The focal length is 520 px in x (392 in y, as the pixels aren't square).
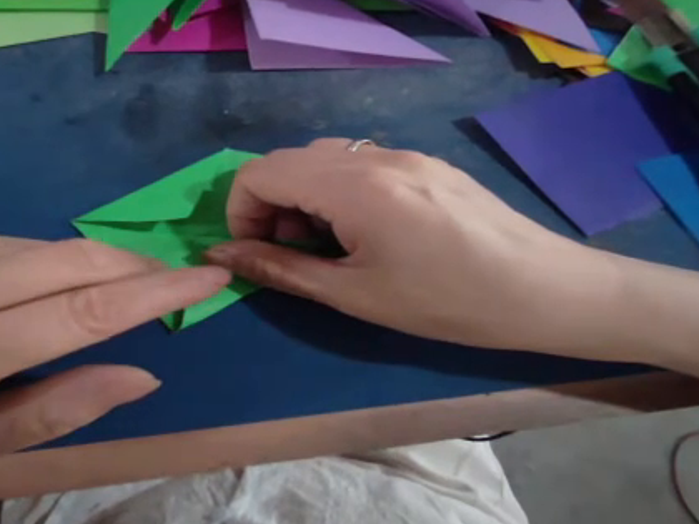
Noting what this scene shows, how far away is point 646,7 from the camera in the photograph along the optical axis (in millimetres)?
281

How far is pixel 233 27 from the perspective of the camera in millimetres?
246

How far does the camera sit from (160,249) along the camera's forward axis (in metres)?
0.20

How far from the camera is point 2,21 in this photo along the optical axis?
21.9 centimetres

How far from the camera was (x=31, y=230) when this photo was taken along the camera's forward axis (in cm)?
18.7

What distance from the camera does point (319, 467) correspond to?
1.390ft

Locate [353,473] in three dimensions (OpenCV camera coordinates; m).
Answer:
(-0.002, 0.208, 0.426)

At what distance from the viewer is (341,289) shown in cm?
17.5

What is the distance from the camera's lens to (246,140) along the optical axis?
0.23m

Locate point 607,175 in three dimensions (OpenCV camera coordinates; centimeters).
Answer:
(11.2, -5.3, 25.8)

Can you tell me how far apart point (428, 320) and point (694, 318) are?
69mm

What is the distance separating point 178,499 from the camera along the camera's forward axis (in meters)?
0.38

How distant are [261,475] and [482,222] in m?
0.34

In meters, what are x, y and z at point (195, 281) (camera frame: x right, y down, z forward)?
(-0.047, 0.008, 0.156)

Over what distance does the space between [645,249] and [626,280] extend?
0.09 m
